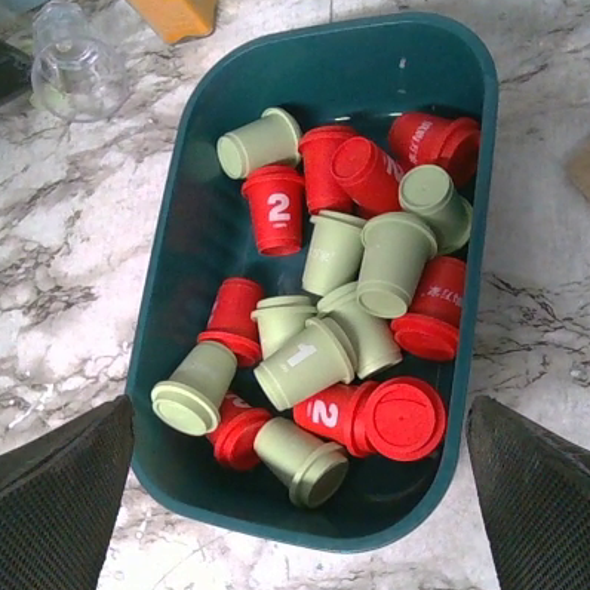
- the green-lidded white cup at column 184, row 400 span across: 0.029 metres
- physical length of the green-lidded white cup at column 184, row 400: 0.048 metres
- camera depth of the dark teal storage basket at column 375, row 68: 0.302 metres
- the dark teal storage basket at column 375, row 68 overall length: 0.244 metres
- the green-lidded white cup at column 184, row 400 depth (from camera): 0.280 metres
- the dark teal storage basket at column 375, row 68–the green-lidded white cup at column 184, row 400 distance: 0.197 metres
